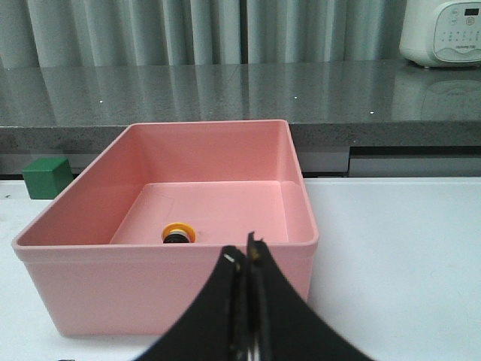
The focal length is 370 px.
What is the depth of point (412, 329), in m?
0.328
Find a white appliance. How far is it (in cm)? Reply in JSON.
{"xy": [445, 31], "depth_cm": 85.4}
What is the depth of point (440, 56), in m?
0.879
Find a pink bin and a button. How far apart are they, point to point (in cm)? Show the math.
Pink bin: at (91, 286), depth ~ 30.2 cm
Button: at (179, 232), depth ~ 41.2 cm
Offset across the image ~ 5.9 cm
Depth offset = 41.2 - 30.2 = 11.0 cm
Straight-line distance = sqrt(offset across the image**2 + depth offset**2) = sqrt(5.9**2 + 11.0**2) = 12.5 cm
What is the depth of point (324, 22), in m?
1.105
